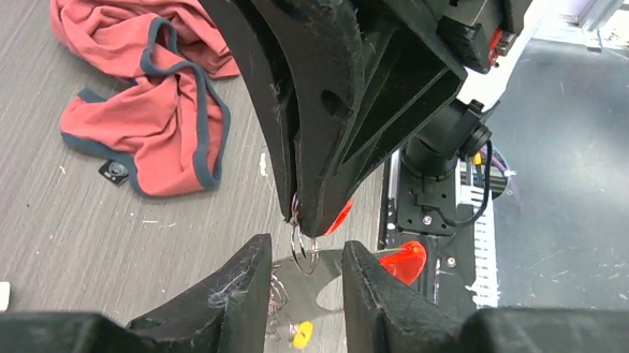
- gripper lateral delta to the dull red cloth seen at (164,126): Left 180 millimetres
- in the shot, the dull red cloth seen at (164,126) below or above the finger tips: Above
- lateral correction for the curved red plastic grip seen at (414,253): Right
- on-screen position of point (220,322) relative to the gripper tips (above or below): Below
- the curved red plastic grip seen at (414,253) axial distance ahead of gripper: 25 millimetres
